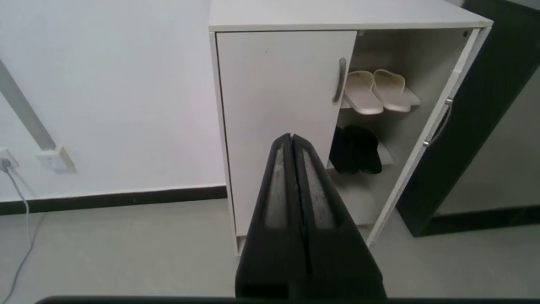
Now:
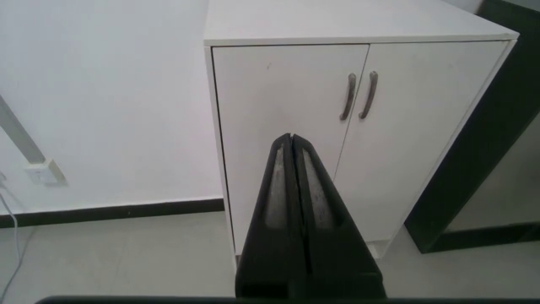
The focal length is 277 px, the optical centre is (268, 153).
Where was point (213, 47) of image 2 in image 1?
[217, 33]
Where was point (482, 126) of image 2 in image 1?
[466, 112]
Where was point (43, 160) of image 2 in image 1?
[54, 147]
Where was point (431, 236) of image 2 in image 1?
[422, 219]
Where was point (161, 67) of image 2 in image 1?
[167, 57]
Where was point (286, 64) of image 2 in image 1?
[282, 49]
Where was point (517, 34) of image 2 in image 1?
[491, 22]
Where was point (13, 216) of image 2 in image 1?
[26, 202]
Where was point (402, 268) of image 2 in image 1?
[395, 251]
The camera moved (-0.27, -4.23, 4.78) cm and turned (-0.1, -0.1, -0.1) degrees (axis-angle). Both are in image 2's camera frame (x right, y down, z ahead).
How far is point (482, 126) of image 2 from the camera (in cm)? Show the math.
Same point in image 1: (466, 112)
Lens distortion: small
With the camera's turn undone = (466, 112) rotated by (0.1, 0.1, 0.1) degrees = (467, 112)
Shift in x = 467 − 482 = -15 px
Pixels from centre = 467 − 268 = 199 px
Depth = (focal length × move right − pixels from centre × move ahead) ÷ shift = (277 × (-0.27) − 199 × 4.78) ÷ (-15) = (-74.79 − 951.22) ÷ (-15) = -1026.01 ÷ (-15) = 68.4 cm
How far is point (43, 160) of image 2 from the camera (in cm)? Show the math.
Same point in image 1: (54, 147)
Lens distortion: small
With the camera's turn undone = (54, 147) rotated by (0.1, 0.1, 0.1) degrees = (55, 146)
Shift in y = 146 − 160 = -14 px
Pixels from centre = 146 − 153 = -7 px
Depth = (focal length × move down − pixels from centre × move ahead) ÷ shift = (277 × (-4.23) − (-7) × 4.78) ÷ (-14) = (-1171.71 − (-33.46)) ÷ (-14) = -1138.25 ÷ (-14) = 81.3 cm
